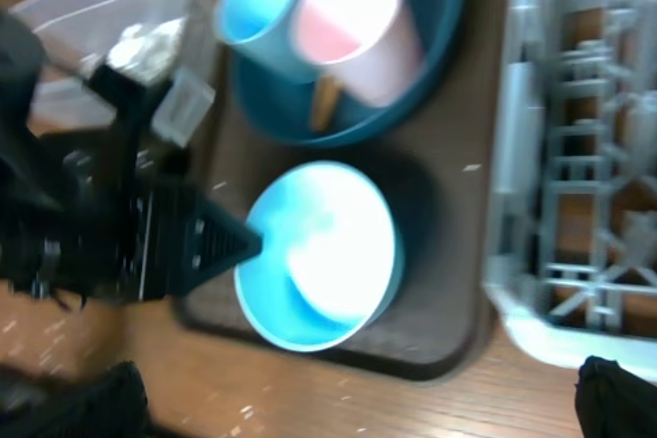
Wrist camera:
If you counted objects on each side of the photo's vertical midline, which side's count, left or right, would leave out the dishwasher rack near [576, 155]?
left

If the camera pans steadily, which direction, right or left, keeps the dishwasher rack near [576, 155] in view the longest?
right

